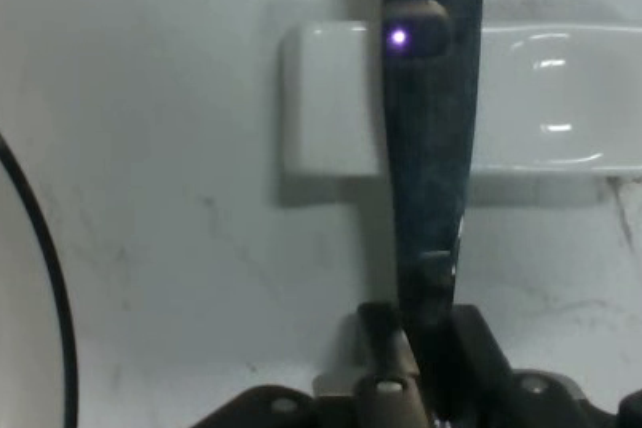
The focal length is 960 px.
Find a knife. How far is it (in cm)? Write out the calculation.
Pixel: (430, 32)
Edge pixels: (381, 76), (475, 80)
Apparent size = √((475 − 381)² + (80 − 76)²) = 94 px
Physical size ≈ 1.8 cm
Depth = focal length × physical size / apparent size = 960 × 1.8 / 94 = 18.4 cm
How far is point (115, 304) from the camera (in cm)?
20.7
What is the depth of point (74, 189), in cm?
20.6
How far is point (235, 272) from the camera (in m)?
0.208
